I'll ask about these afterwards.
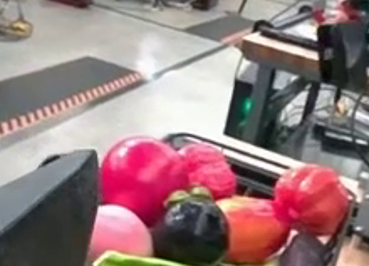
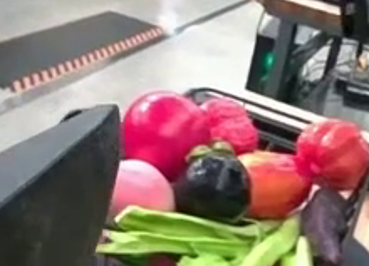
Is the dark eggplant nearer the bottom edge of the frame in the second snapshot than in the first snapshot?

No.

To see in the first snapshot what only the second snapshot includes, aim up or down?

Down.

